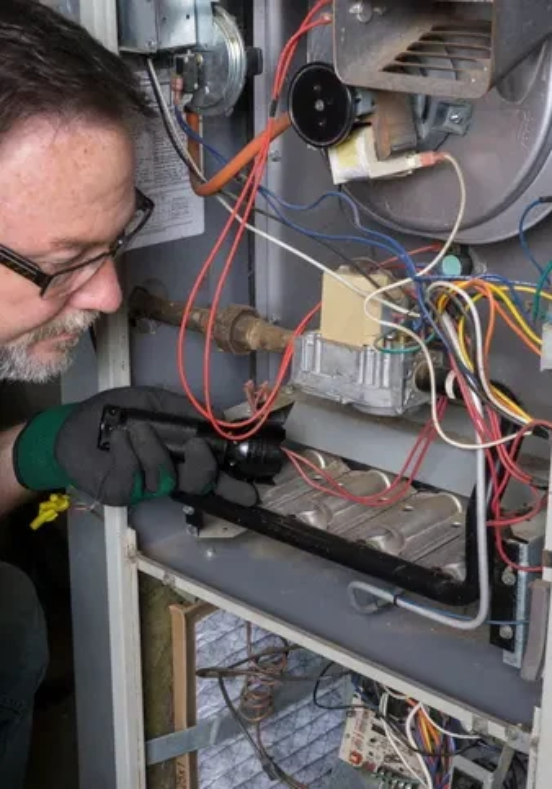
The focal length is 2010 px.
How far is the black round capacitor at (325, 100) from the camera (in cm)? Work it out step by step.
Opposite edges: (321, 62), (321, 149)
True size: about 5.5 cm
Size in the image = 149 - 62 = 87 px
Depth = focal length * true size / size in the image = 2010 * 5.5 / 87 = 127.1 cm
